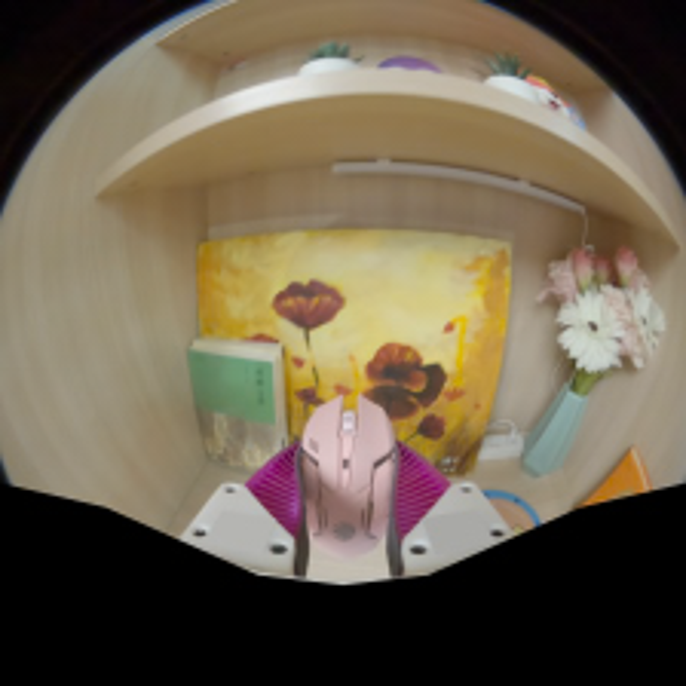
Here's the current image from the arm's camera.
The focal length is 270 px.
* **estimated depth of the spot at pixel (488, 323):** 13.2 inches.
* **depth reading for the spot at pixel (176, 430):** 14.5 inches.
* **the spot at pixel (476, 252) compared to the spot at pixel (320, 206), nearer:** The spot at pixel (476, 252).
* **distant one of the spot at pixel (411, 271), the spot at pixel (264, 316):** The spot at pixel (264, 316).
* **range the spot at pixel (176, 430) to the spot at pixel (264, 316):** 9.8 inches.
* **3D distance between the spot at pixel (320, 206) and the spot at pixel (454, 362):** 12.0 inches.
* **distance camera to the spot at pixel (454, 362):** 14.1 inches.
